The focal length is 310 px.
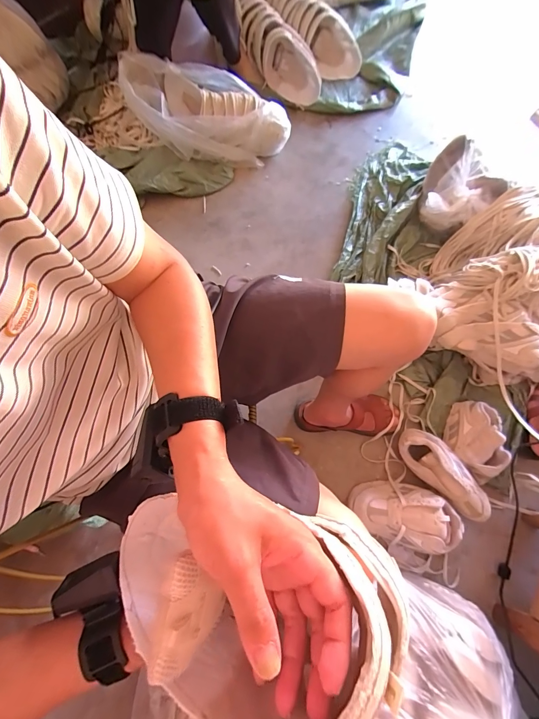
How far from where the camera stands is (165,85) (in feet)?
3.200

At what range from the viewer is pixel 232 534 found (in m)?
0.192

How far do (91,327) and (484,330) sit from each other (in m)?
0.758

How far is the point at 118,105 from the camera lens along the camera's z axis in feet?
3.186

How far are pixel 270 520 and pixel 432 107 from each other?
1.393 metres

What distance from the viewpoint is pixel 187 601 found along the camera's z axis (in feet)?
0.691

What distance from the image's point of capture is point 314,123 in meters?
1.063

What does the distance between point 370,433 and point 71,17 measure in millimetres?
1624

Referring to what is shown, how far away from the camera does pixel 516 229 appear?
76.5 centimetres

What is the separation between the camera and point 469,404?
811 mm

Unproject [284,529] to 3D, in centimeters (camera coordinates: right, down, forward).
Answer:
(1.0, 11.3, 20.8)

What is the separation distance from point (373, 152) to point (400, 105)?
186mm

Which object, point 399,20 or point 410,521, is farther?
point 399,20

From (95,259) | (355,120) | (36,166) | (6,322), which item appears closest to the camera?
(36,166)

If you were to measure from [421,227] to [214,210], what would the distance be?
0.660 meters

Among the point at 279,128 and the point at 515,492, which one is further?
the point at 279,128

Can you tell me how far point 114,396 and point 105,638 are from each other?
0.222 meters

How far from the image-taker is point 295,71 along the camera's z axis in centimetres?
100.6

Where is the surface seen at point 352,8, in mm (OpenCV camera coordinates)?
(279, -1175, 1050)

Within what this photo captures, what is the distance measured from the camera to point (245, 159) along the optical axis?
1028mm

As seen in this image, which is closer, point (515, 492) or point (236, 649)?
point (236, 649)

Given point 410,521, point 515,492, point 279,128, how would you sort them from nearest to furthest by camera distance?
point 410,521, point 515,492, point 279,128

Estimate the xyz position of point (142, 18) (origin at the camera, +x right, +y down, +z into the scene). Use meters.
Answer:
(-0.343, -0.923, 0.849)
